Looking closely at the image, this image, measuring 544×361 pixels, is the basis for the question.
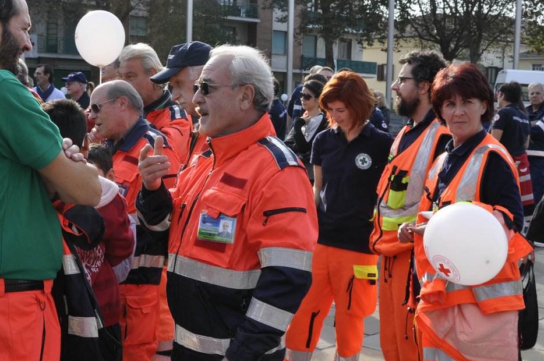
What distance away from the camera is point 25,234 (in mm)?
2510

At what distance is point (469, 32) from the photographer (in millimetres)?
32131

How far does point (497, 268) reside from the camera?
3245 millimetres

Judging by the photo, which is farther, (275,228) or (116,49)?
(116,49)

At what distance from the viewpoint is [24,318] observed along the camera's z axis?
248 centimetres

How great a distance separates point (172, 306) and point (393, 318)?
184cm

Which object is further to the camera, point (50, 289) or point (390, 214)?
point (390, 214)

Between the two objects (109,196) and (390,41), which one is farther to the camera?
(390,41)

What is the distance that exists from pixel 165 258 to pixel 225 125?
1377mm

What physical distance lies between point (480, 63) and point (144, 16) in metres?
20.7

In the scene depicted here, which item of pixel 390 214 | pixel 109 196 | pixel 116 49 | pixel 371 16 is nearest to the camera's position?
pixel 109 196

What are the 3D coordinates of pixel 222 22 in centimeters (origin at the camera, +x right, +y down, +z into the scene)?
(-185, -591, 2848)

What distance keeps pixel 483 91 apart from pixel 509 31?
3110 cm

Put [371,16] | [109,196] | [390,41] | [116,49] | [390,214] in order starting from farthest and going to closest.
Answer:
[371,16] > [390,41] > [116,49] > [390,214] > [109,196]

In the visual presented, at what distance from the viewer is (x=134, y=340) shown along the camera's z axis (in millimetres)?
4025

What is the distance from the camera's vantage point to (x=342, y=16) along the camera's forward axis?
30.1 metres

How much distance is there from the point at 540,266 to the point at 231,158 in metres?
7.44

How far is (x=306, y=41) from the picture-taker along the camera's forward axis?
165 ft

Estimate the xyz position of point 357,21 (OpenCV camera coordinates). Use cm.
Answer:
(337, -628, 3031)

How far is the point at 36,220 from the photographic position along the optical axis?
256 cm

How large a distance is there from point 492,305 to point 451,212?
0.46 meters

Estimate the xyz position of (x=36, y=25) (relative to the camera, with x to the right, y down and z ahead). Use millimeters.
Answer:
(-8008, -5274, 25554)

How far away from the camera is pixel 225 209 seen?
2.78 m
